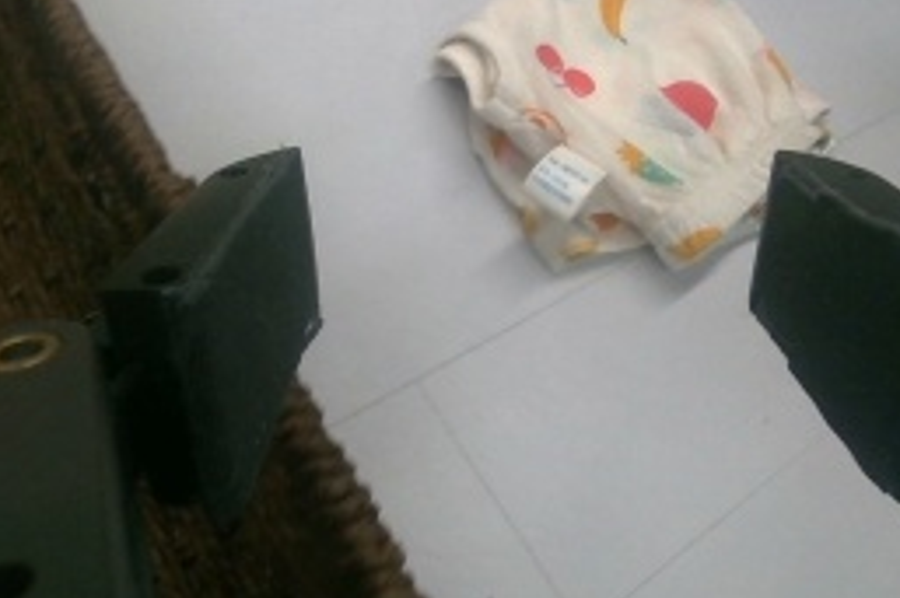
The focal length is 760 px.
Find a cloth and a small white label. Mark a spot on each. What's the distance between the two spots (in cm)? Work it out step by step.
Cloth: at (621, 68), depth ~ 33.5 cm
Small white label: at (562, 180), depth ~ 26.1 cm
Offset in the image plane ~ 6.8 cm
Depth offset = 33.5 - 26.1 = 7.4 cm
Total distance = sqrt(offset in the image plane**2 + depth offset**2) = sqrt(6.8**2 + 7.4**2) = 10.0 cm
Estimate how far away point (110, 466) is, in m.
0.062
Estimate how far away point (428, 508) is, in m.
0.232
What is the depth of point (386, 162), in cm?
29.5
